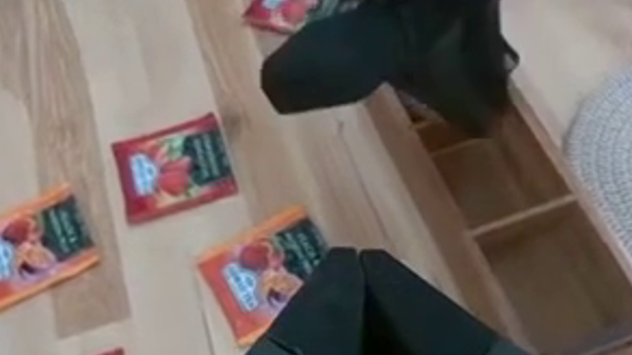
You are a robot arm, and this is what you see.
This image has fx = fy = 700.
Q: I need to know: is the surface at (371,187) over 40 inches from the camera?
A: No.
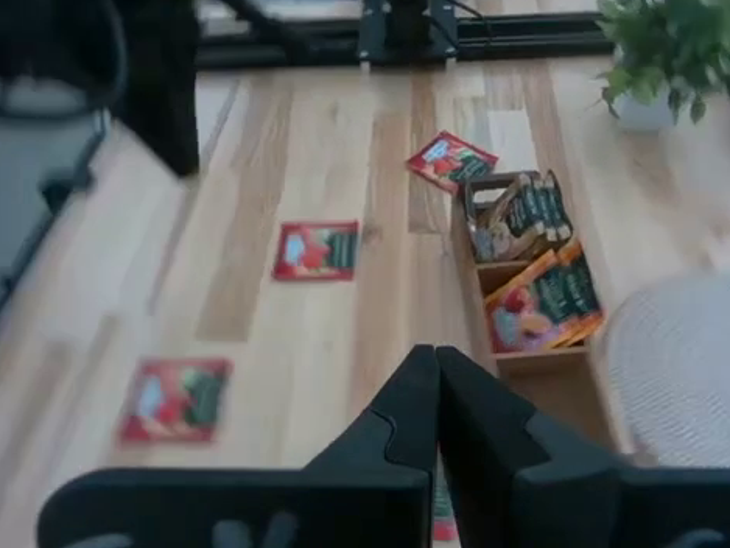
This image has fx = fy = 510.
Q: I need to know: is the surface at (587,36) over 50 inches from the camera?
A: No.
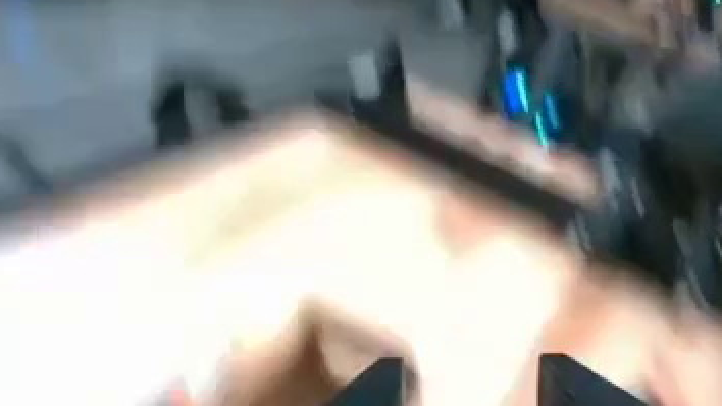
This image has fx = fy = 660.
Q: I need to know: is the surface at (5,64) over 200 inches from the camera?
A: No.
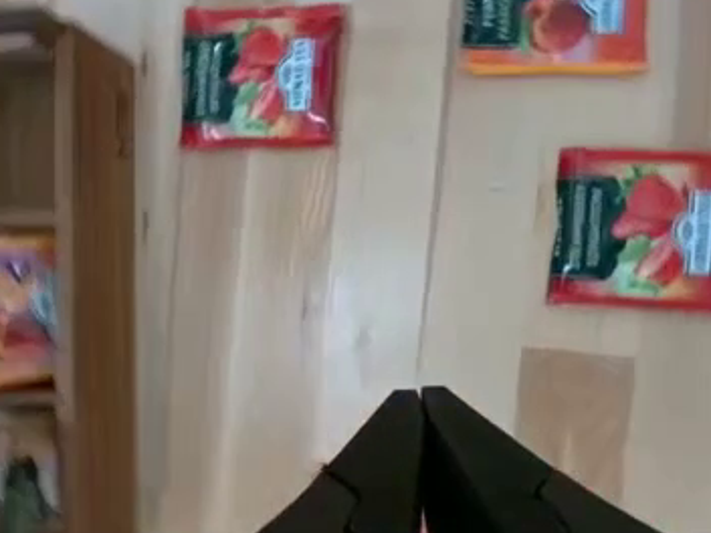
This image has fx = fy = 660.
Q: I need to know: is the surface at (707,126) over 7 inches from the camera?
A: Yes.
